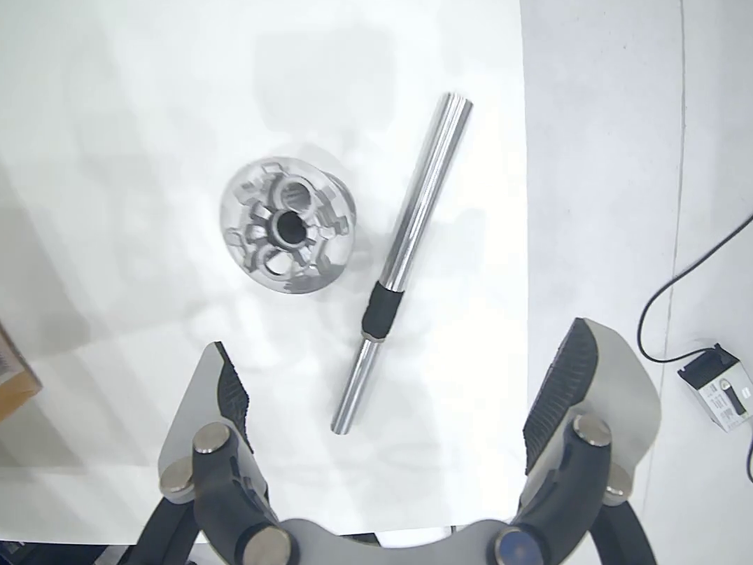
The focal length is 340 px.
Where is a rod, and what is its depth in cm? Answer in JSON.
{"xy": [451, 117], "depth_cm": 17.3}
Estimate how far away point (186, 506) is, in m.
0.08
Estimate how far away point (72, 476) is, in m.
0.31
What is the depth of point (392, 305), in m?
0.21
